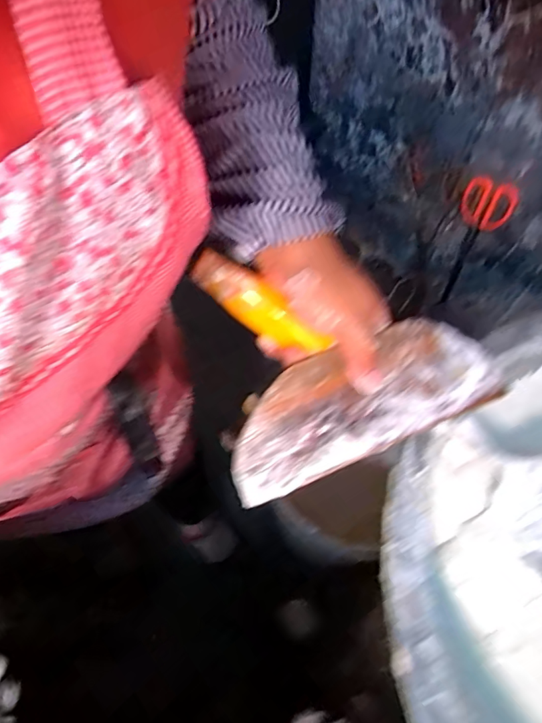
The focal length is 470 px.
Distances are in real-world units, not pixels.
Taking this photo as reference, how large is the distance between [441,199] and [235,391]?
769mm

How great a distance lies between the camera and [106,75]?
15.0 centimetres

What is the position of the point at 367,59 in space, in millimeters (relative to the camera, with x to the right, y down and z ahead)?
(220, -692, 1081)

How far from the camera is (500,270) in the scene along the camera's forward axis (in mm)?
1149

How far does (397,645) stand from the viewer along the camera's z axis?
279mm

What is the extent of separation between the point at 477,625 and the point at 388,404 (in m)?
0.18

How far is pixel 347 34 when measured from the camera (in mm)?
1077

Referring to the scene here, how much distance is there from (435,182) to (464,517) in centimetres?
95.6

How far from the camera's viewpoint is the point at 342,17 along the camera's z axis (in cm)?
106.3

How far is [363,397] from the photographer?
310 mm

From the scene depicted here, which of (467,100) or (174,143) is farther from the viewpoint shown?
(467,100)

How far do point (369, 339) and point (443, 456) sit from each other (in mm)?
158

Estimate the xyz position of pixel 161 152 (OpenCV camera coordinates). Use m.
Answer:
(-0.040, -0.076, 0.171)

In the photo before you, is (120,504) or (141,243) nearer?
(141,243)

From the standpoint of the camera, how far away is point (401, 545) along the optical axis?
302mm

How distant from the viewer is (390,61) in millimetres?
1044

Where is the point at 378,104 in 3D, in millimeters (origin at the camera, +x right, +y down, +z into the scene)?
(256, -614, 1125)

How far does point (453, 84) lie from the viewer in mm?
977

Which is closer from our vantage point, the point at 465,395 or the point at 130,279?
the point at 130,279

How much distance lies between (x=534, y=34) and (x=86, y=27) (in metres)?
0.98

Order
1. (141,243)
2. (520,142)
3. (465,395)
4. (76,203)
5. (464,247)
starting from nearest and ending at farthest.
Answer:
1. (76,203)
2. (141,243)
3. (465,395)
4. (520,142)
5. (464,247)

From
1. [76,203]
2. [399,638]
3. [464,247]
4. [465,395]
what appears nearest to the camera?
[76,203]

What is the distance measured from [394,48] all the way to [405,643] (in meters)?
1.14
